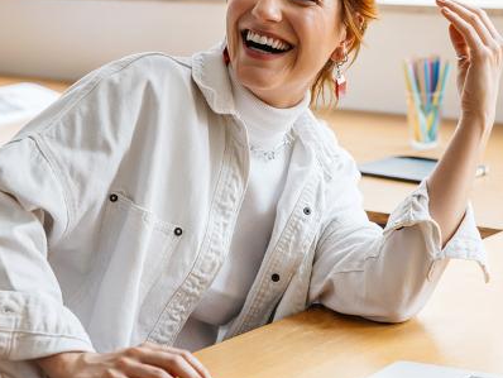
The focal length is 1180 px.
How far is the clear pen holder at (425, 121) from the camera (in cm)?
248.4
